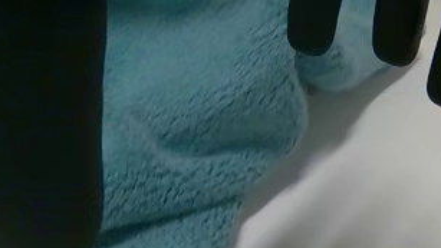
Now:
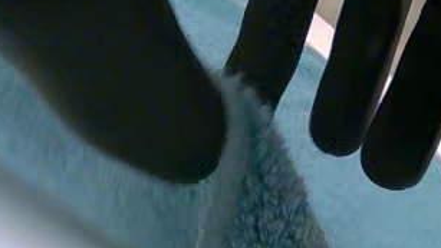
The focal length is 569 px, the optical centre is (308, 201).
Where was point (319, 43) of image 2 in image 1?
out of view
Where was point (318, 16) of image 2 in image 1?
out of view
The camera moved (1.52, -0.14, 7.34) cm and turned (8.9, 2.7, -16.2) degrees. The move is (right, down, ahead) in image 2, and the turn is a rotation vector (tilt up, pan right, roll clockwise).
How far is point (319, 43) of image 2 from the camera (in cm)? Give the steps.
Same point in image 1: out of view, so can't triangulate
Depth ≈ 61.7 cm
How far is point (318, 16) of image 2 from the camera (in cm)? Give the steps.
Same point in image 1: out of view, so can't triangulate
Depth ≈ 67.6 cm
